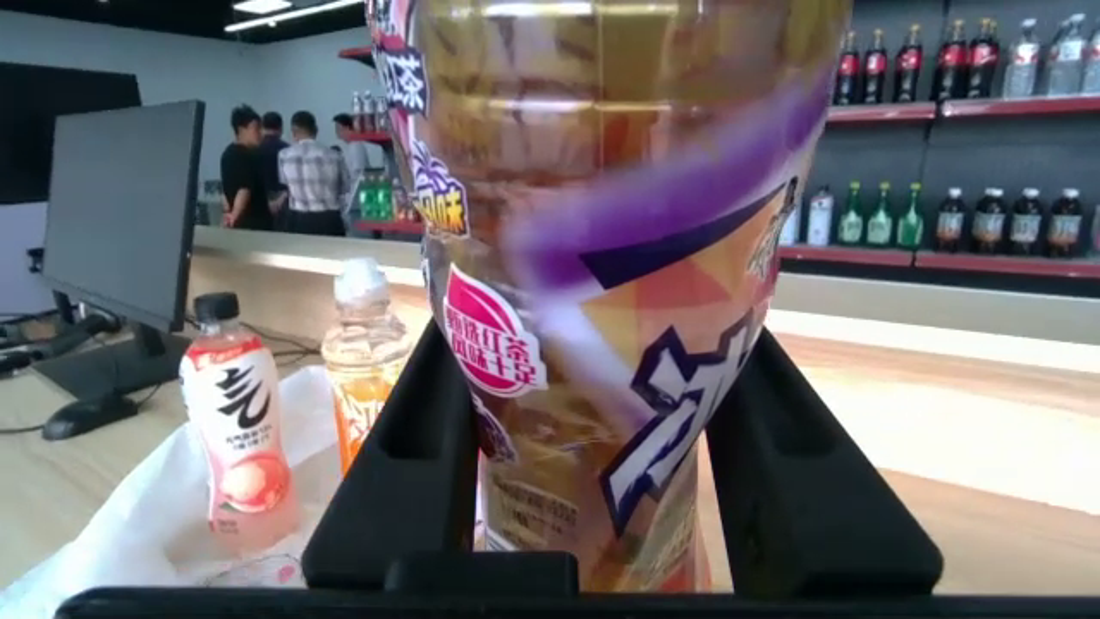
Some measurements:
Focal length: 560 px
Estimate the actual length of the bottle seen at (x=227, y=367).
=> 8.3 inches
